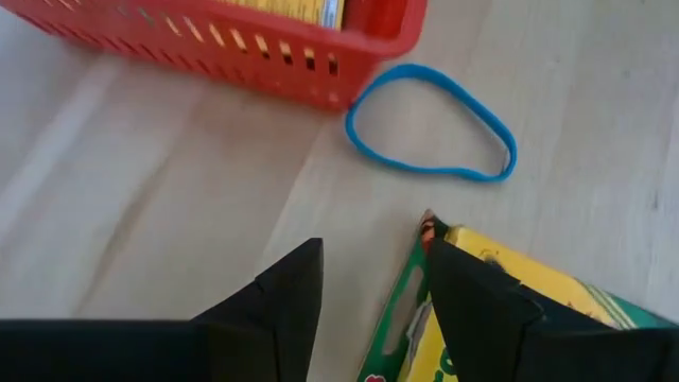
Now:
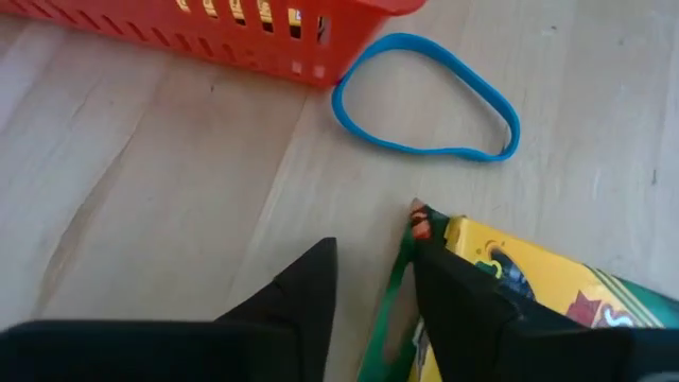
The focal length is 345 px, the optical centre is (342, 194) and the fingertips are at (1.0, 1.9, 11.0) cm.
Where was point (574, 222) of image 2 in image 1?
[570, 239]
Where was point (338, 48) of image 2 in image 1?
[349, 81]
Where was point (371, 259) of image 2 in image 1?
[375, 262]
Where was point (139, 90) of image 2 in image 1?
[182, 109]
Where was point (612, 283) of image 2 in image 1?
[602, 298]
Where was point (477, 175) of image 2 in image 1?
[477, 193]
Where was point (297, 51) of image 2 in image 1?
[313, 81]
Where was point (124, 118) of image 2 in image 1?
[168, 132]
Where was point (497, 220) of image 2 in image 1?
[493, 233]
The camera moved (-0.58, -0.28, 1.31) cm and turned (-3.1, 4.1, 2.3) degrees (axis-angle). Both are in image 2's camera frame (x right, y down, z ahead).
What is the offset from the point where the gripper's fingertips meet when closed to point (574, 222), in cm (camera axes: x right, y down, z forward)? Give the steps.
In image 1: (570, 239)
Lens distortion: small
With the camera's turn undone = (570, 239) rotated by (3.1, -4.1, -2.3) degrees = (536, 210)
Disparity in x = 536 − 574 = -38 px
Pixels from centre = 536 − 342 = 194 px
Depth = (focal length × move right − pixels from centre × move ahead) / disparity = (345 × (-0.58) − 194 × 1.31) / (-38) = (-200.1 − 254.14) / (-38) = -454.24 / (-38) = 12.0 cm
Right of the camera = (x − centre x) × depth / focal length = (574 − 342) × 12.0 / 345 = 8.1 cm
Down from the camera = (y − centre y) × depth / focal length = (222 − 194) × 12.0 / 345 = 1.0 cm
From the fingertips = (right, down, depth) − fingertips = (8.1, 1.0, 12.0) − (1.0, 1.9, 11.0) = (7.1, -0.9, 1.0) cm
Between the fingers? no
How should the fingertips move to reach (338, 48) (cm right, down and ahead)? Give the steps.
In image 1: (349, 81)
Lens distortion: small
With the camera's turn undone = (349, 81) rotated by (3.1, -4.1, -2.3) degrees = (319, 60)
Disparity in x = 319 − 338 = -19 px
Pixels from centre = 319 − 342 = -23 px
Depth = (focal length × move right − pixels from centre × move ahead) / disparity = (345 × (-0.58) − (-23) × 1.31) / (-19) = (-200.1 − (-30.13)) / (-19) = -169.97 / (-19) = 8.9 cm
Right of the camera = (x − centre x) × depth / focal length = (338 − 342) × 8.9 / 345 = -0.1 cm
Down from the camera = (y − centre y) × depth / focal length = (48 − 194) × 8.9 / 345 = -3.8 cm
From the fingertips = (right, down, depth) − fingertips = (-0.1, -3.8, 8.9) − (1.0, 1.9, 11.0) = (-1.1, -5.7, -2.1) cm
Between the fingers? no
